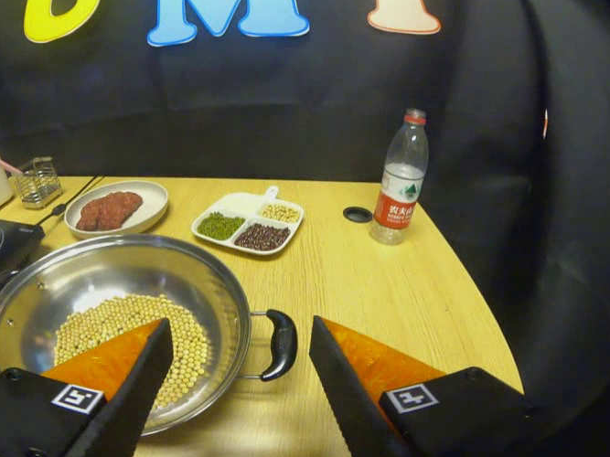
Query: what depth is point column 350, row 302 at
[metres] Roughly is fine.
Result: Somewhere near 0.36 metres.
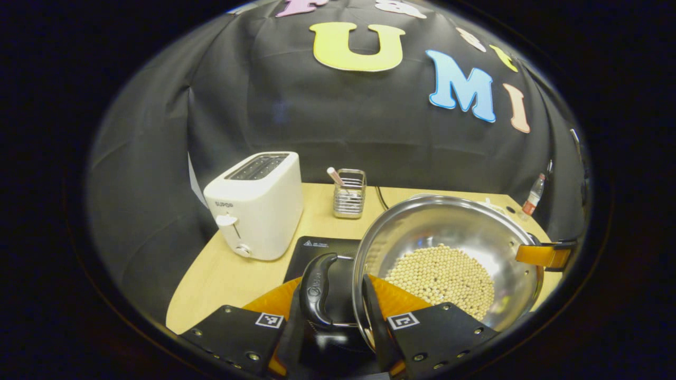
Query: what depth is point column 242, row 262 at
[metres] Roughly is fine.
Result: Somewhere near 0.27 metres.
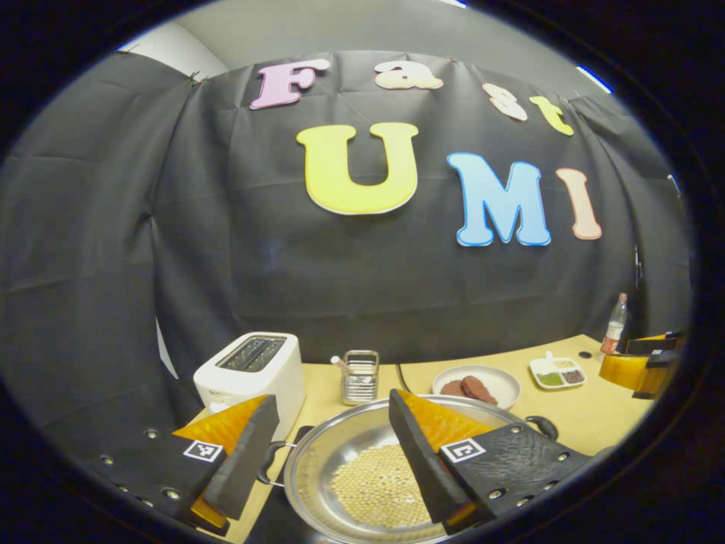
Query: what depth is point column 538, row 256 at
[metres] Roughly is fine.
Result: Somewhere near 0.65 metres.
